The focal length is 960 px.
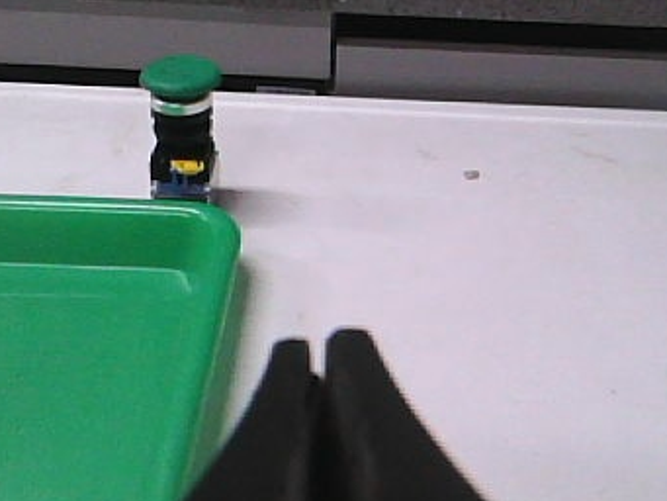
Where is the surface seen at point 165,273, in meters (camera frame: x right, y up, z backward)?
(-0.077, -0.010, -0.443)

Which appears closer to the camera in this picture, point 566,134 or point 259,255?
point 259,255

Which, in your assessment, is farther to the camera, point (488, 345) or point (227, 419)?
point (488, 345)

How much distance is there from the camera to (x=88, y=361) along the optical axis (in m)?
0.393

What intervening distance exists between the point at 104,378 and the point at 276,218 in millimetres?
134

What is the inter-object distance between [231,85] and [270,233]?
0.577ft

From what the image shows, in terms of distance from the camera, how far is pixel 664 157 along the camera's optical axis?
547mm

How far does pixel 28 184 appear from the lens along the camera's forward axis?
0.505m

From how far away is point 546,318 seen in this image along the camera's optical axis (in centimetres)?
42.6

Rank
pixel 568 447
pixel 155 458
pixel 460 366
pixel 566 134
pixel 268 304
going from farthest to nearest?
pixel 566 134
pixel 268 304
pixel 460 366
pixel 568 447
pixel 155 458

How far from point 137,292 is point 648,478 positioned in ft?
0.724

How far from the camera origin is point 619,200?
1.665 ft

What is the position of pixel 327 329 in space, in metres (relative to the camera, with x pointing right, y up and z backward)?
(-0.003, -0.033, -0.413)

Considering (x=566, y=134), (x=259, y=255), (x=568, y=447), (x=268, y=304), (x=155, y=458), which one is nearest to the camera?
(x=155, y=458)

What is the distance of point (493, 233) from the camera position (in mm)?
478

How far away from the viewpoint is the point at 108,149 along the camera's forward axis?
1.770 ft

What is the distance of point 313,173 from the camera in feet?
1.713

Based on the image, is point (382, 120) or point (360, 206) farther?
point (382, 120)

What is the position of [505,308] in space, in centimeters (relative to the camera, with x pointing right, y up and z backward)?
(7.5, -2.5, -43.0)

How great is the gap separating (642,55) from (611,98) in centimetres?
3.2

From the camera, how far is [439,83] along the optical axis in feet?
1.983

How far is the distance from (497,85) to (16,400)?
35.9 centimetres

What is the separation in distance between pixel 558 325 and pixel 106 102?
0.315 m
